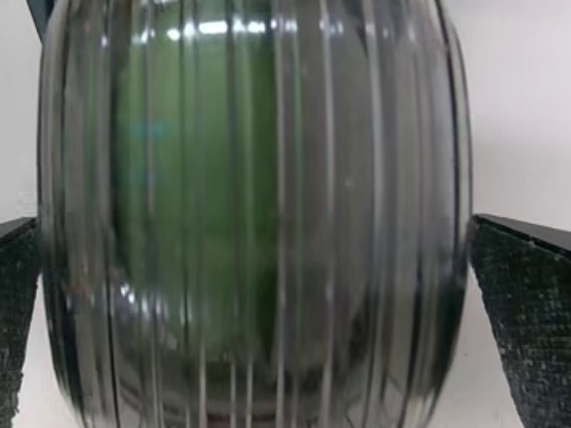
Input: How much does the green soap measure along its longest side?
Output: about 4.1 cm
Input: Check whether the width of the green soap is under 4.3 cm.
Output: yes
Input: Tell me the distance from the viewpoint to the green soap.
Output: about 7.6 cm
